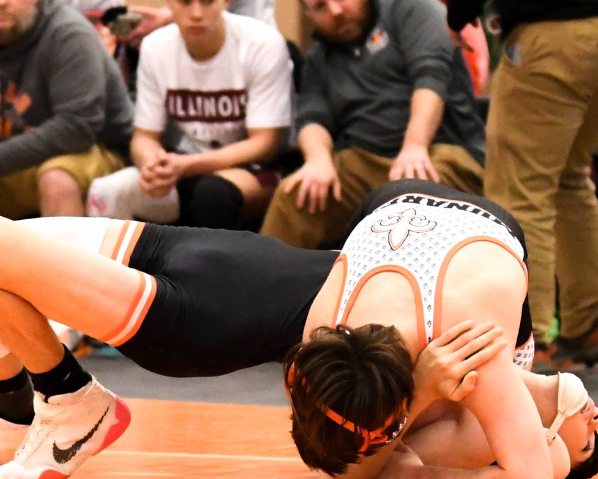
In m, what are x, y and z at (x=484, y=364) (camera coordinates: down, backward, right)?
(0.22, -4.97, 0.33)

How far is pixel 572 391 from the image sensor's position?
18.8 feet

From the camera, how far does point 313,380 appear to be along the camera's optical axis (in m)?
4.83

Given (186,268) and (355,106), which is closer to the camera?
(186,268)

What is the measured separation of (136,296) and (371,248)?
1.59 ft

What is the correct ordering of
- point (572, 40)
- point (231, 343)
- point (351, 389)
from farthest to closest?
point (572, 40), point (231, 343), point (351, 389)

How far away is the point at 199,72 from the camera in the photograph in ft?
37.1

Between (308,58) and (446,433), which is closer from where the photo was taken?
(446,433)

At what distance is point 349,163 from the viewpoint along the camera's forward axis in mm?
10637

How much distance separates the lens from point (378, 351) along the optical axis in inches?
190

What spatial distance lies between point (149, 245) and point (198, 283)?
1.00 ft

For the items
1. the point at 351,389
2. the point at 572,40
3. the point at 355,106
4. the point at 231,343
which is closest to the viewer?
the point at 351,389

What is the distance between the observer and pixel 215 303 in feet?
18.4

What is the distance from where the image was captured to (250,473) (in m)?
6.24

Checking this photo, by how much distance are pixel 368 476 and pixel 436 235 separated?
20.7 inches

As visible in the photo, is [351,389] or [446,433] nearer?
[351,389]

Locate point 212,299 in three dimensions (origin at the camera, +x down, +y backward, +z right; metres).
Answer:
(0.12, -5.61, -0.17)

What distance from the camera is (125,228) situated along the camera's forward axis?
5.96 m

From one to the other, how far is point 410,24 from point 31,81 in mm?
1637

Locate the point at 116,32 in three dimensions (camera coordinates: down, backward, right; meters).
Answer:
(-0.92, -12.45, -0.81)

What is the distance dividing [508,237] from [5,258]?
3.22 ft

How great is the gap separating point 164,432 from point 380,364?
2.73 meters

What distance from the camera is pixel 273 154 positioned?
11243 millimetres
